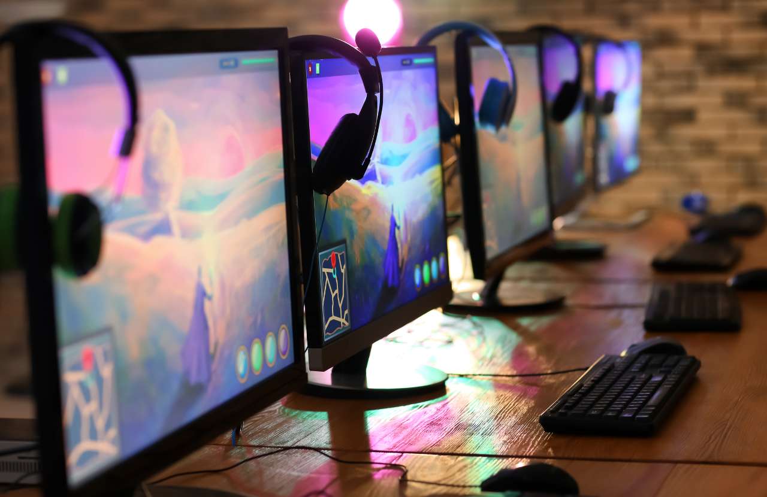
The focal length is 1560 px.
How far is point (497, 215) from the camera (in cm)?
222.0
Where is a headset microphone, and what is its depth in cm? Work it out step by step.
Position in the image: (371, 51)
Opposite edges: (359, 178), (370, 29)
Span in pixels = sqrt((370 - 359)^2 + (178 - 29)^2) = 149 px
True span: about 16.5 cm
Depth = focal length * true span / span in pixels = 1560 * 16.5 / 149 = 172.8 cm
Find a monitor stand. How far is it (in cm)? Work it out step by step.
Position in the image: (374, 380)
Opposite edges: (307, 384), (446, 379)
Span in pixels = sqrt((446 - 307)^2 + (384 - 379)^2) = 139 px
True span: about 17.1 cm
Depth = focal length * true span / span in pixels = 1560 * 17.1 / 139 = 191.9 cm
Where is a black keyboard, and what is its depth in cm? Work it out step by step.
Position in the image: (622, 395)
Opposite edges: (541, 424), (698, 367)
Span in pixels = sqrt((698 - 541)^2 + (424 - 367)^2) = 167 px
True span: about 19.4 cm
Depth = focal length * true span / span in pixels = 1560 * 19.4 / 167 = 181.2 cm
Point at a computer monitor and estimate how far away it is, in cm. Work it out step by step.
Position in the image: (371, 212)
Opposite edges: (365, 393), (383, 49)
Span in pixels = sqrt((383 - 365)^2 + (393 - 49)^2) = 344 px
True span: about 40.3 cm
Depth = focal length * true span / span in pixels = 1560 * 40.3 / 344 = 182.8 cm
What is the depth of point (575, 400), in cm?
178.7
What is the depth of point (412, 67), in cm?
194.7
